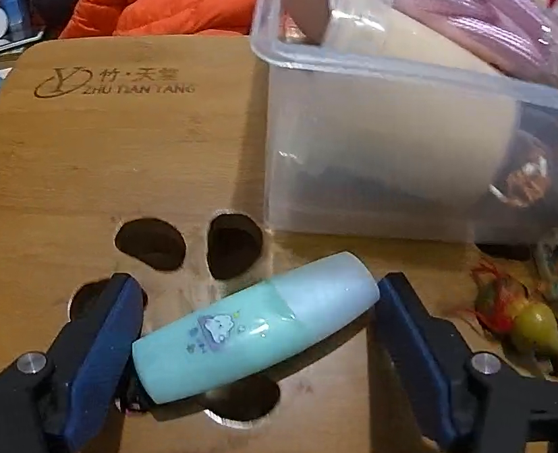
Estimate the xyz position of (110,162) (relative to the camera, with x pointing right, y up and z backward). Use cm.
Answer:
(-6.7, 2.4, -15.5)

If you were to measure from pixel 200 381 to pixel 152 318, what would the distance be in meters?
0.031

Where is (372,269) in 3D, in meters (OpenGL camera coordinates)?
(0.032, -0.015, -0.139)

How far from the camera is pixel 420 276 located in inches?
5.48

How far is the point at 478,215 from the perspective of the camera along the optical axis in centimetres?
13.3

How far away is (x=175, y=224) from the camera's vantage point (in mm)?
142

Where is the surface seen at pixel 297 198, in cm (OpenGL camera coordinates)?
(0.6, 0.9, -12.9)

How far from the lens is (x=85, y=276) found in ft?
0.419

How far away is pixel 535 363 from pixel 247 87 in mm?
170

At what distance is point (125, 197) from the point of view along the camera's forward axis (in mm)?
147

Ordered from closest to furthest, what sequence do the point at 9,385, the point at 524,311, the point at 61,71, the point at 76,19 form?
the point at 9,385, the point at 524,311, the point at 61,71, the point at 76,19

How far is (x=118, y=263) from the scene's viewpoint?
13.2cm

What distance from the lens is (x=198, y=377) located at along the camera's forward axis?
0.333ft

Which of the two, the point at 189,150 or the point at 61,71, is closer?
the point at 189,150

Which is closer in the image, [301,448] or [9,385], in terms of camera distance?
[9,385]

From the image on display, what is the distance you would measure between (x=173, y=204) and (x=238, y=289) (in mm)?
41

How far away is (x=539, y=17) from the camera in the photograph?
0.110m

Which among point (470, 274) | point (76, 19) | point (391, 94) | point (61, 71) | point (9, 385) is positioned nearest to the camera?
point (9, 385)

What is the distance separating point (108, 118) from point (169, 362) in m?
0.117

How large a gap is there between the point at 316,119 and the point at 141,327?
7.6 centimetres

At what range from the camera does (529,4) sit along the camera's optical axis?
0.111 meters

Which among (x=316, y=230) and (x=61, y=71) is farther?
(x=61, y=71)

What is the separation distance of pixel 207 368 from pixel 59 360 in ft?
0.128
